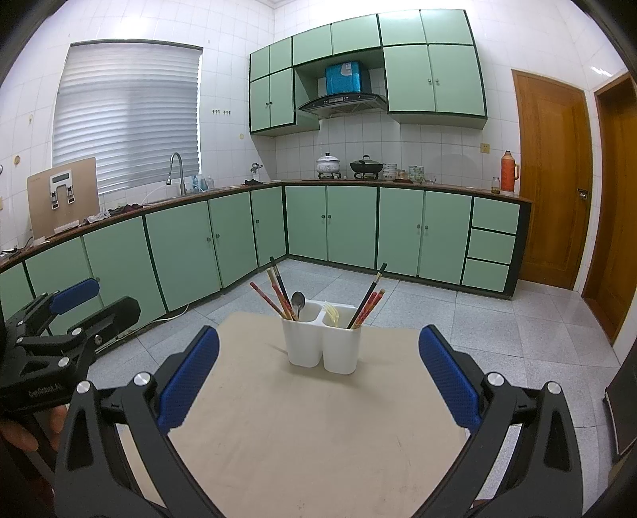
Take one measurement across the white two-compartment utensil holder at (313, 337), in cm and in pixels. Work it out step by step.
Actual size ≈ 14.3 cm
Edge pixels: (283, 331), (359, 341)
Size in pixels = sqrt((359 - 283)^2 + (341 - 331)^2) = 77 px
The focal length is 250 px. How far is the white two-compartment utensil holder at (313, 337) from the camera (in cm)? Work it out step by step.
Distance from the camera = focal length * actual size / size in pixels = 250 * 14.3 / 77 = 46.4 cm
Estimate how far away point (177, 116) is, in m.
1.626
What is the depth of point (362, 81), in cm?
179.2
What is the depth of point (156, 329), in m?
1.333
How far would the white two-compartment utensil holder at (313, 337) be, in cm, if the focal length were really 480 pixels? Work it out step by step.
Distance from the camera = focal length * actual size / size in pixels = 480 * 14.3 / 77 = 89.1 cm
